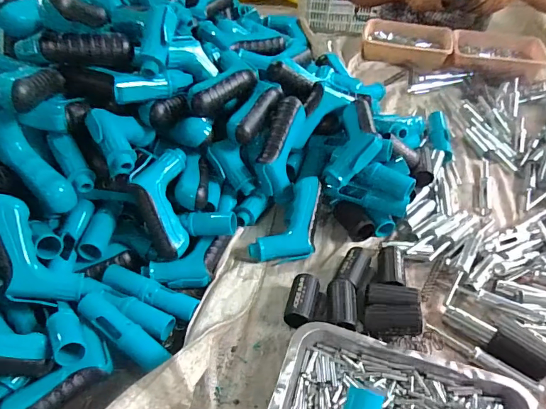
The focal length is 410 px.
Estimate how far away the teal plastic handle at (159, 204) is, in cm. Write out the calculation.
Edges: (166, 149), (170, 259)
Actual size ≈ 13.8 cm
Size in the image = √((170 − 166)² + (259 − 149)²) = 110 px
Distance from the camera = focal length × actual size ÷ size in the image = 410 × 13.8 ÷ 110 = 51.4 cm
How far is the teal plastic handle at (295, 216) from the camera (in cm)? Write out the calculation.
Edges: (317, 178), (254, 261)
Actual size ≈ 14.2 cm
Size in the image = √((317 − 254)² + (261 − 178)²) = 104 px
Distance from the camera = focal length × actual size ÷ size in the image = 410 × 14.2 ÷ 104 = 56.0 cm
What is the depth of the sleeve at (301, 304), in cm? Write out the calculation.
Edges: (310, 273), (295, 329)
Actual size ≈ 6.9 cm
Size in the image = √((310 − 295)² + (329 − 273)²) = 58 px
Distance from the camera = focal length × actual size ÷ size in the image = 410 × 6.9 ÷ 58 = 48.8 cm
